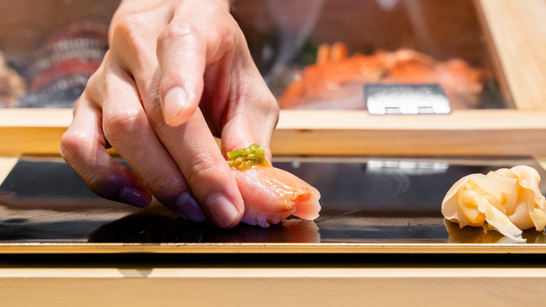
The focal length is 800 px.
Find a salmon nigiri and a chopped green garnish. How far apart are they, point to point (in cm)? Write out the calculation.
Salmon nigiri: pixel (270, 189), depth: about 34.5 cm
Chopped green garnish: pixel (248, 157), depth: about 35.8 cm
Difference in the image plane: about 1.7 cm
Depth difference = 35.8 - 34.5 = 1.3 cm
Total distance = sqrt(difference in the image plane^2 + depth difference^2) = sqrt(1.7^2 + 1.3^2) = 2.1 cm
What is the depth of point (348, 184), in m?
0.401
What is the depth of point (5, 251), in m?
0.319
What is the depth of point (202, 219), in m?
0.346
